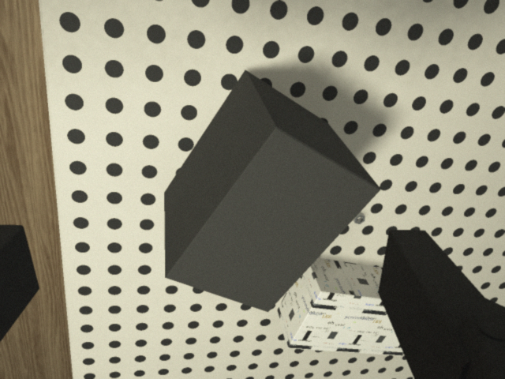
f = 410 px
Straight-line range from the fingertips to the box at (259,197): 13.4 centimeters.
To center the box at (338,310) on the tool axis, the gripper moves 8.8 centimeters right and 20.4 centimeters down.
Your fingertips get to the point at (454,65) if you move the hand 16.3 centimeters right, 0.8 centimeters up and 24.3 centimeters forward.
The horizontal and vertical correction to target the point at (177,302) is 6.3 centimeters left and 21.3 centimeters down.
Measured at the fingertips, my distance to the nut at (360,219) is 30.4 centimeters.
